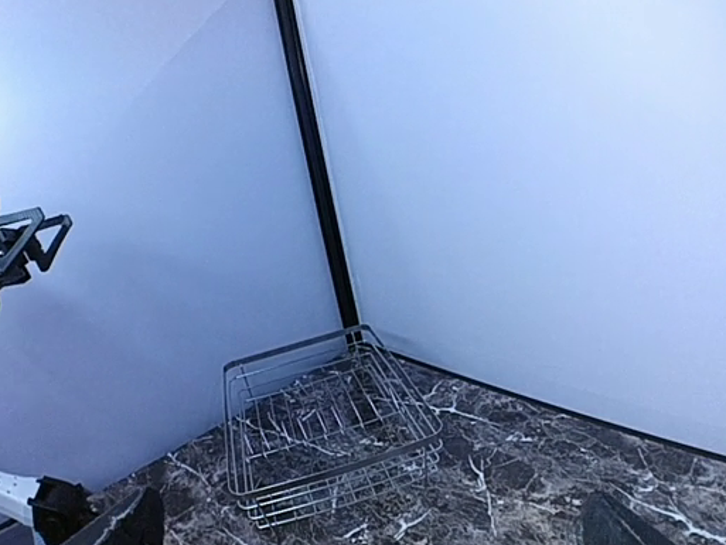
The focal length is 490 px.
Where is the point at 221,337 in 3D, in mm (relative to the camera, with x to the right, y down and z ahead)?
(-293, 134, 971)

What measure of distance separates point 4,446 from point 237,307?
553mm

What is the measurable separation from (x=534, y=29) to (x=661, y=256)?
36.6 centimetres

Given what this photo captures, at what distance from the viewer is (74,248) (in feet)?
2.44

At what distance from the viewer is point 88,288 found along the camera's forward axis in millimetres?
771

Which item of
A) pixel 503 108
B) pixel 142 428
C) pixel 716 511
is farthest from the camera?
pixel 142 428

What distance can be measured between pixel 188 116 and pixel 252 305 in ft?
1.34

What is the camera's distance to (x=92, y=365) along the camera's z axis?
2.586 ft

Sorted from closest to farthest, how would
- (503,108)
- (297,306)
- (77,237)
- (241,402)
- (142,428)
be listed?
(503,108) → (77,237) → (142,428) → (241,402) → (297,306)

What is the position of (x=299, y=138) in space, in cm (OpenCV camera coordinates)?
(-14.0, -29.5, 103.4)

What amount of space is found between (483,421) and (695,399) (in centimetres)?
36.0

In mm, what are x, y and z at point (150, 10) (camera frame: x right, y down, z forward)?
(-398, -490, 760)

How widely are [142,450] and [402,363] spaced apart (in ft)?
1.90

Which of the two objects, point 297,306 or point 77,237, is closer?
point 77,237

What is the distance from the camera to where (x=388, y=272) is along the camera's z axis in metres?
1.03

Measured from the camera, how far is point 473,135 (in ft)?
2.46

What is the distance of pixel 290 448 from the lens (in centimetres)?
82.0

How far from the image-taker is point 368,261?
1068mm

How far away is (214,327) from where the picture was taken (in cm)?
95.6

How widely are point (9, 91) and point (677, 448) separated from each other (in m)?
1.22

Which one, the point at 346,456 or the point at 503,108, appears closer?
the point at 503,108

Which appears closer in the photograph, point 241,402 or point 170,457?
point 170,457

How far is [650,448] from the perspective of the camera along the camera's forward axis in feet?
2.05
